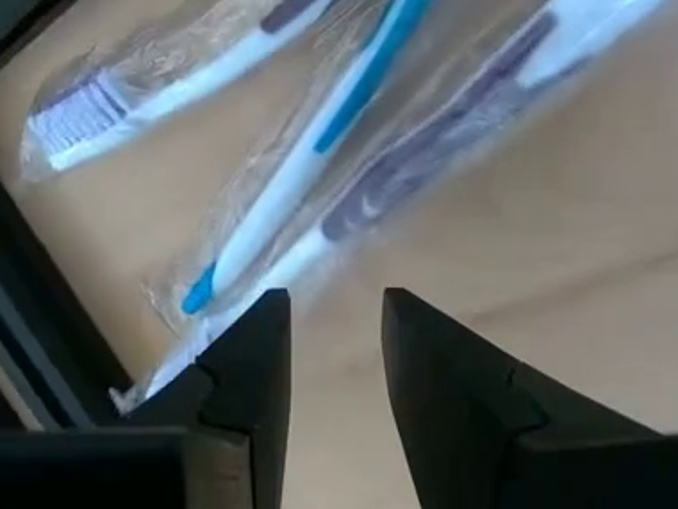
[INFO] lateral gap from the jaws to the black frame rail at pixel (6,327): Left: 8.8 cm.
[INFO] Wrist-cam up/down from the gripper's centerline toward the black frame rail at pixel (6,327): Down.
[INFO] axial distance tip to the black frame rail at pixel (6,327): 4.7 cm.
